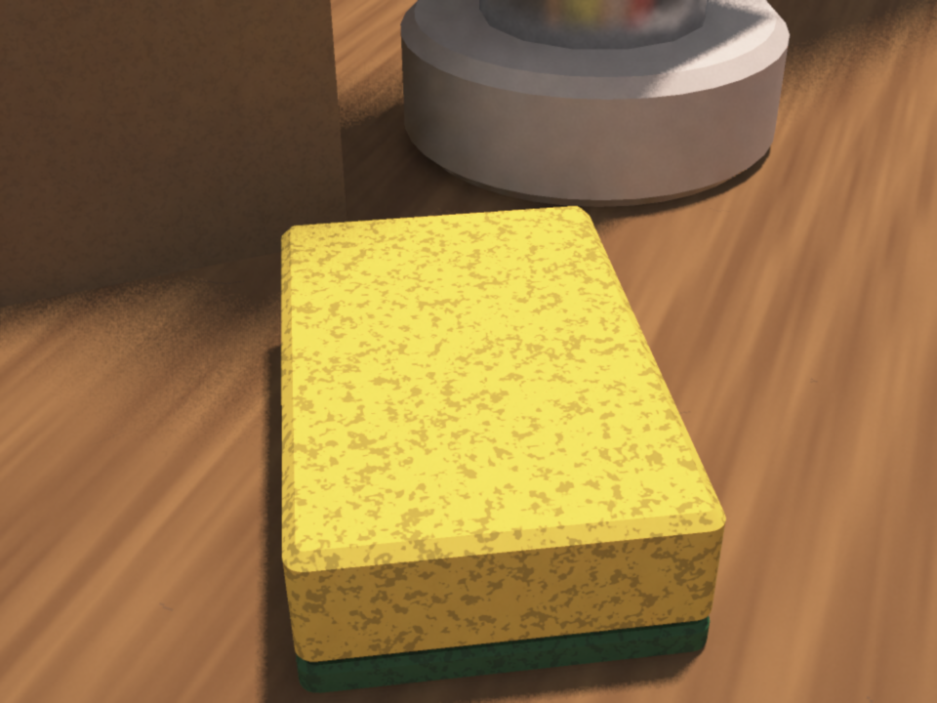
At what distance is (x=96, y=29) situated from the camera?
243mm

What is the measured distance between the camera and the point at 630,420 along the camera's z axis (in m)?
0.186

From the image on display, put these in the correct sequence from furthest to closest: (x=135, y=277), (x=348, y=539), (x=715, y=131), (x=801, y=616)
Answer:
(x=715, y=131)
(x=135, y=277)
(x=801, y=616)
(x=348, y=539)

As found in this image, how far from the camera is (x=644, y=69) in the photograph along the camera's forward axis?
0.945 ft

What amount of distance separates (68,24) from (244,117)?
0.042 meters

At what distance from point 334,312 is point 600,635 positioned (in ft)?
0.244

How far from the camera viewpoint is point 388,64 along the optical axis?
38.7 cm

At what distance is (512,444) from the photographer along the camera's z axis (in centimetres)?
18.1

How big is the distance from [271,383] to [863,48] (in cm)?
25.4

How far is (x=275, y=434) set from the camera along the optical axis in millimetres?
229

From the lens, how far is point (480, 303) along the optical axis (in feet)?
0.703

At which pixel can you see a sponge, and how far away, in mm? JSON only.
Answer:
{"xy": [480, 456], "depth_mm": 179}

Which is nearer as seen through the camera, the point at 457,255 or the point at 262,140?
the point at 457,255

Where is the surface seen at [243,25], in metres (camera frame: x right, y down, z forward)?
(-0.048, -0.070, 0.254)

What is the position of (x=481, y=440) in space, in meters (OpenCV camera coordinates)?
(0.002, 0.014, 0.182)

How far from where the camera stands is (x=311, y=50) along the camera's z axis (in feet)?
0.861

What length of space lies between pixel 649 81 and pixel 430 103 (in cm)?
5.9

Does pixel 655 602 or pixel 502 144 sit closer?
pixel 655 602
